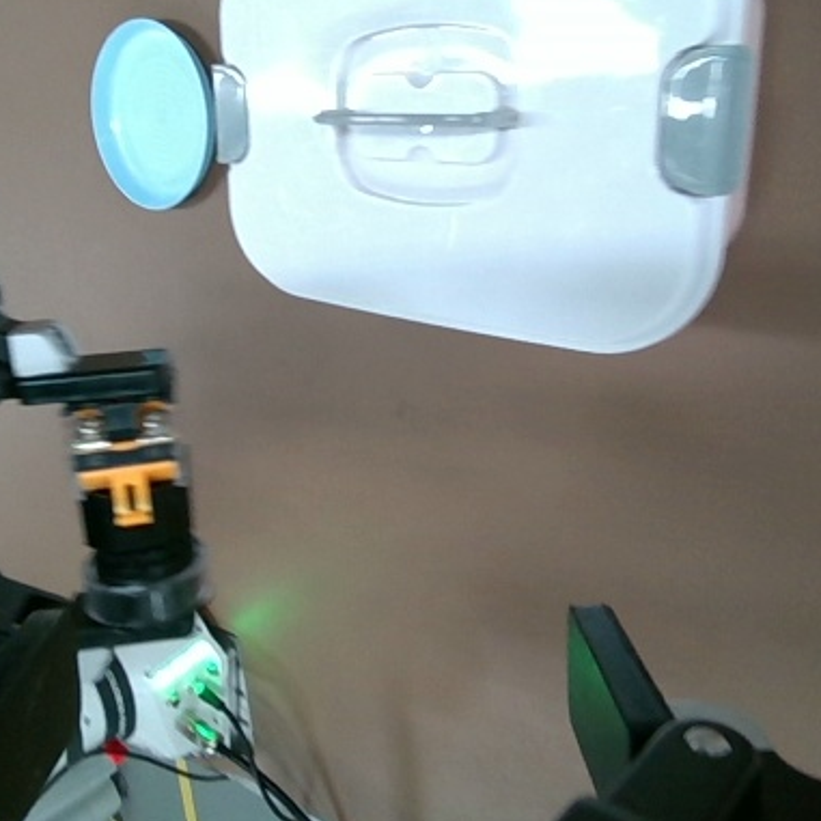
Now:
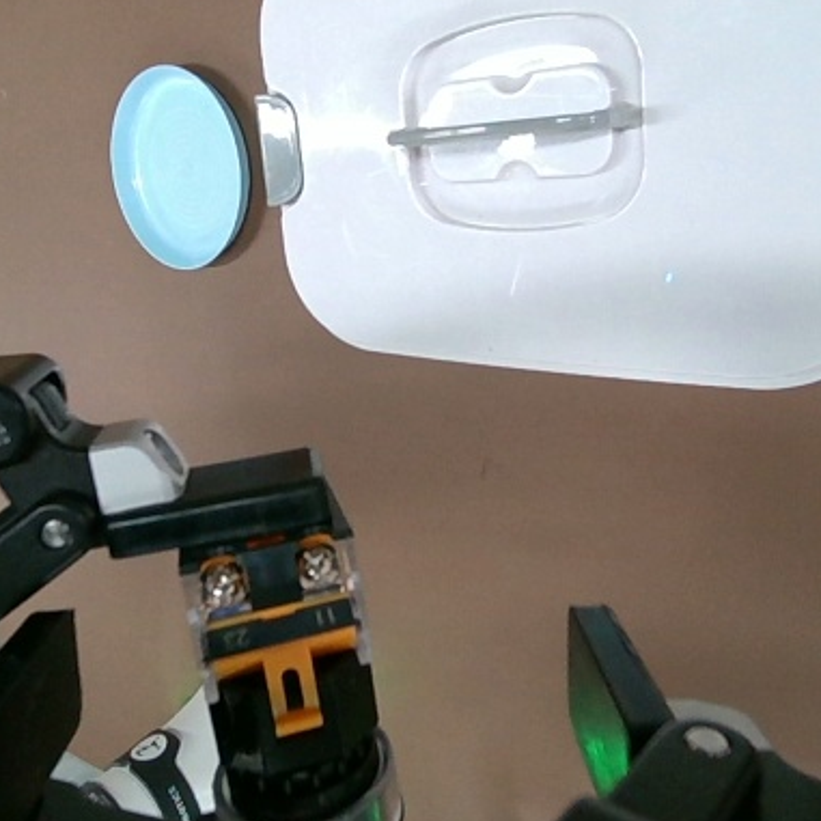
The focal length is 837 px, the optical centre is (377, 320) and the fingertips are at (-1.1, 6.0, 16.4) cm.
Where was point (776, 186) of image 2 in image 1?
[613, 189]
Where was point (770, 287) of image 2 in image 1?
[604, 270]
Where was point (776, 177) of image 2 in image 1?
[613, 182]
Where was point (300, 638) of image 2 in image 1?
[137, 464]
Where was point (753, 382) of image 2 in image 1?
[589, 346]
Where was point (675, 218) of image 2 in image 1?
[538, 207]
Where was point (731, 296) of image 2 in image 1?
[575, 275]
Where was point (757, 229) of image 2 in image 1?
[597, 222]
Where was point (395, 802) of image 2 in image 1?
[201, 586]
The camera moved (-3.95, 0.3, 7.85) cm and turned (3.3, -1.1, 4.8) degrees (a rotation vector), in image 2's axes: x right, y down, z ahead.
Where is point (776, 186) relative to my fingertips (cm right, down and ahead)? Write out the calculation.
Same point in image 1: (613, 189)
Lens distortion: small
Corrected for the turn = (613, 189) rotated by (-3.3, 1.1, -4.8) degrees = (619, 218)
Disparity in x = 619 - 776 = -157 px
Pixels from centre = 619 - 377 = 242 px
Depth = (focal length · move right - pixels from centre · move ahead) / disparity = (837 · (-3.95) - 242 · 7.85) / (-157) = (-3306.15 - 1899.7) / (-157) = -5205.85 / (-157) = 33.2 cm
Right of the camera ≈ 16.0 cm
Down from the camera ≈ -5.4 cm
From the fingertips = (right, down, depth) - fingertips = (16.0, -5.4, 33.2) - (-1.1, 6.0, 16.4) = (17.1, -11.4, 16.8) cm
Between the fingers? no
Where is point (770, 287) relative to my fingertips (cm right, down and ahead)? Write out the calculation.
Same point in image 1: (604, 270)
Lens distortion: small
Corrected for the turn = (604, 270) rotated by (-3.3, 1.1, -4.8) degrees = (618, 299)
Disparity in x = 618 - 770 = -152 px
Pixels from centre = 618 - 377 = 241 px
Depth = (focal length · move right - pixels from centre · move ahead) / disparity = (837 · (-3.95) - 241 · 7.85) / (-152) = (-3306.15 - 1891.85) / (-152) = -5198 / (-152) = 34.2 cm
Right of the camera = (x - centre x) · depth / focal length = (770 - 377) · 34.2 / 837 = 16.1 cm
Down from the camera = (y - centre y) · depth / focal length = (287 - 320) · 34.2 / 837 = -1.3 cm
From the fingertips = (right, down, depth) - fingertips = (16.1, -1.3, 34.2) - (-1.1, 6.0, 16.4) = (17.2, -7.3, 17.8) cm
Between the fingers? no
